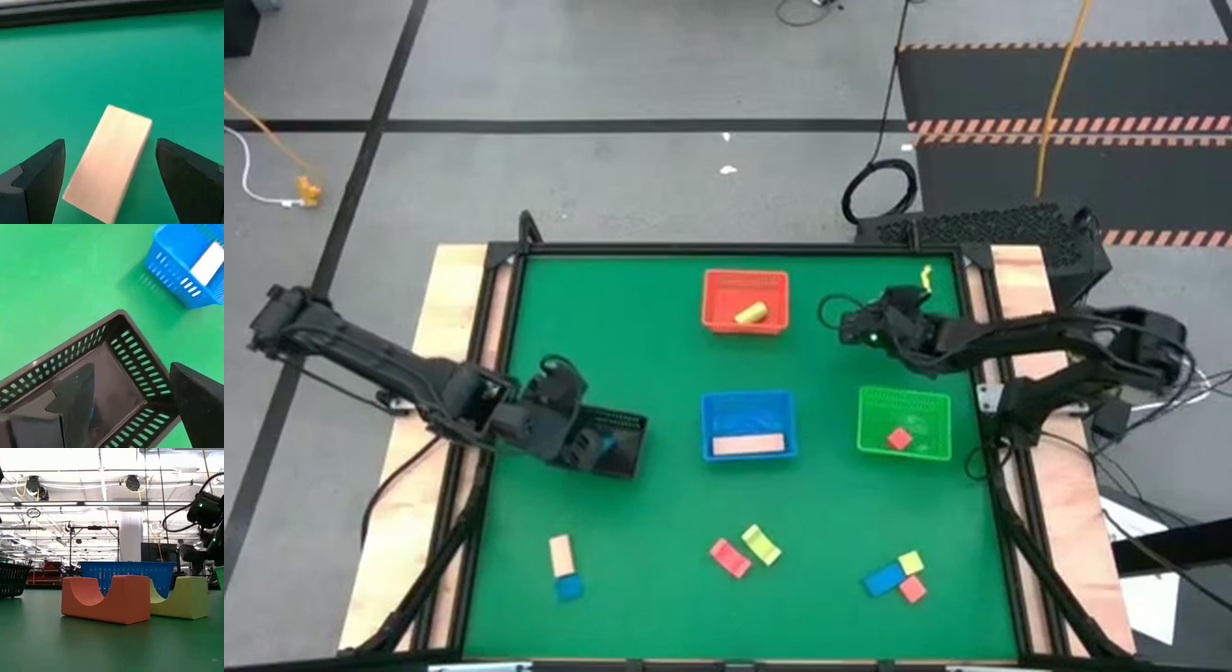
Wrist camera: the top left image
What does the arm have to do, in the gripper's frame, to bring its fingertips to the pale tan bar at (x=108, y=163) in cm? Format: JSON Positive means right and down and forward.
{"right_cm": -0.1, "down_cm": 0.7, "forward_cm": -0.7}

